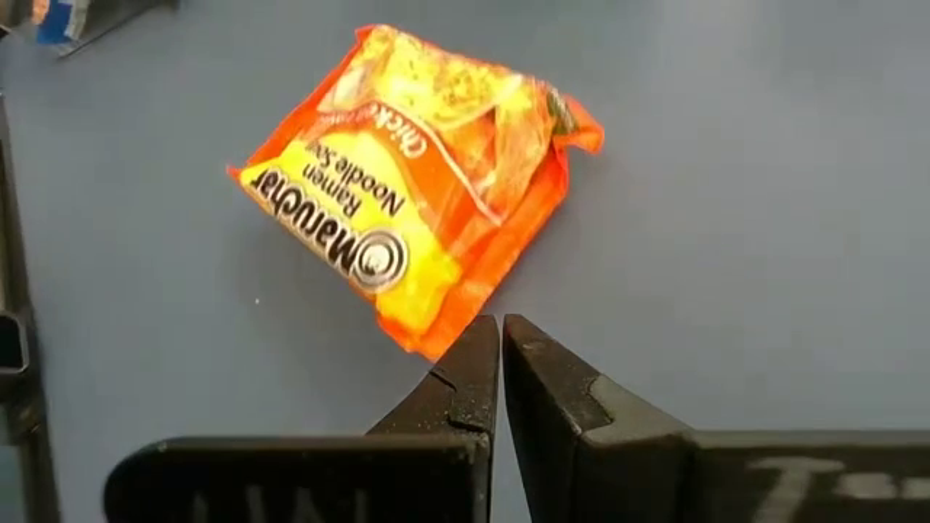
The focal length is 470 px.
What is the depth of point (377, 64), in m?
0.214
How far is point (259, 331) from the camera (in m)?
0.220
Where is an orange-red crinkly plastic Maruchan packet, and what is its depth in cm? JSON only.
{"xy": [409, 172], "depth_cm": 18.0}
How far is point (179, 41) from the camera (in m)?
0.360
